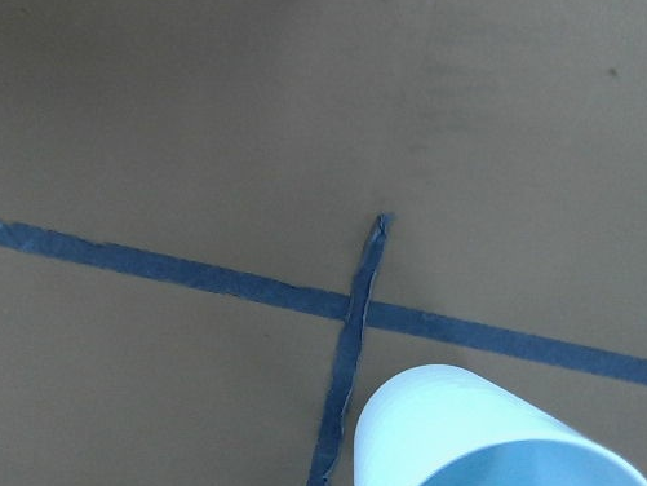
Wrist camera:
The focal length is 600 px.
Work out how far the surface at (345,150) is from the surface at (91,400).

132 mm

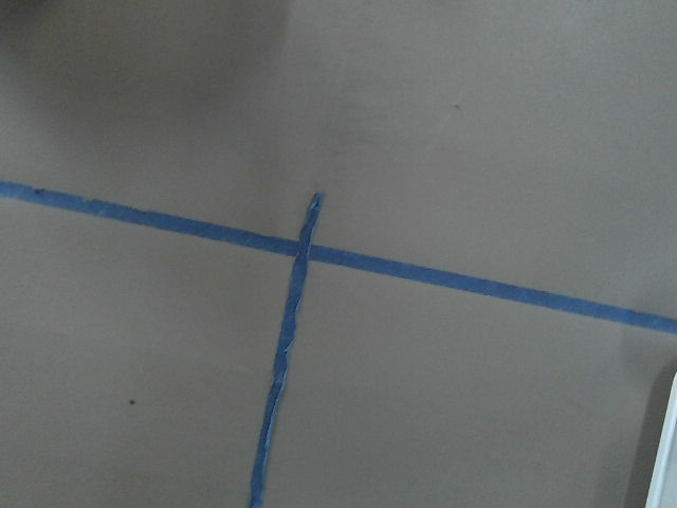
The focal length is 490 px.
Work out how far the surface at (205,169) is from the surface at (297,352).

126 mm

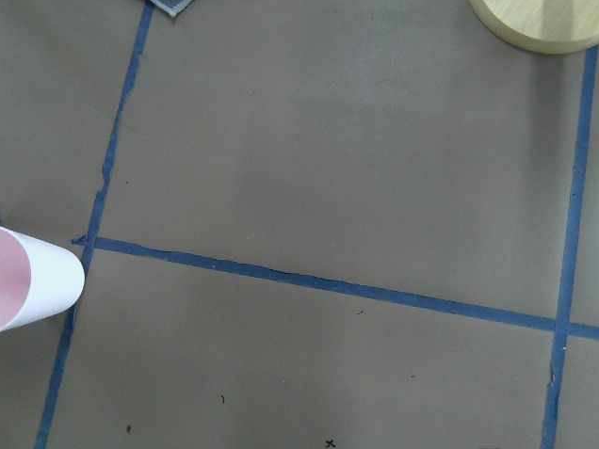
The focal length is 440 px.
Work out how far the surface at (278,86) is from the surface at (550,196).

249 mm

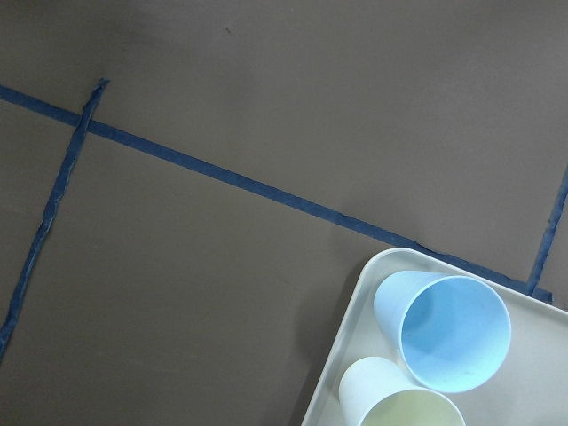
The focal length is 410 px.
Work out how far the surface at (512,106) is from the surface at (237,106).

234 mm

